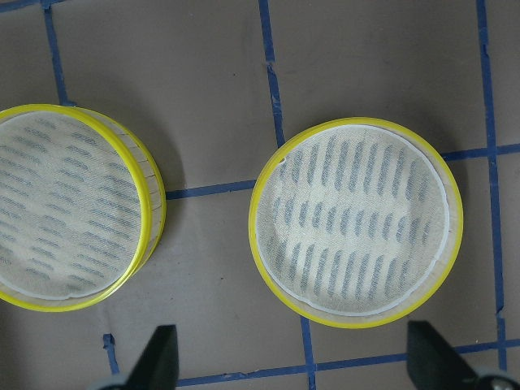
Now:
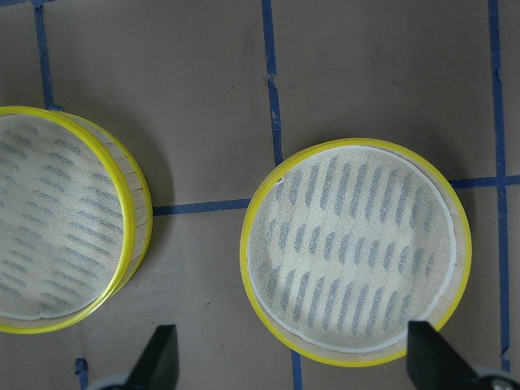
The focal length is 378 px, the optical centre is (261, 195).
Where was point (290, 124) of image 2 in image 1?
[290, 107]
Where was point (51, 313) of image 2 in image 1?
[78, 293]
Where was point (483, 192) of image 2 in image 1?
[475, 162]
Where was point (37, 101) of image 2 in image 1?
[52, 98]
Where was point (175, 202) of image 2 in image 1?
[186, 186]
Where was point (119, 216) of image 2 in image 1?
[136, 201]
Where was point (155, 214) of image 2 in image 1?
[168, 198]
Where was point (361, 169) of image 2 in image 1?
[358, 146]
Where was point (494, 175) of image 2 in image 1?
[485, 146]
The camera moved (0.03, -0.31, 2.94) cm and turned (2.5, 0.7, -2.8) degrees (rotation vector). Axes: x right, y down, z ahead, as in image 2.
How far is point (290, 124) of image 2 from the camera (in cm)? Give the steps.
Match in image 1: (290, 107)
Lens distortion: small
Without the rotation = (290, 107) rotated by (-2.5, -0.7, 2.8) degrees = (289, 126)
Shift in y = 126 - 124 = 2 px, too small to triangulate
Depth by eye: about 40.7 cm
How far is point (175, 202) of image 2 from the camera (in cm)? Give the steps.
Match in image 1: (186, 186)
Lens distortion: small
Without the rotation = (186, 186) rotated by (-2.5, -0.7, 2.8) degrees = (181, 199)
Shift in x = 181 - 175 = 6 px, too small to triangulate
Depth by eye: about 41.6 cm
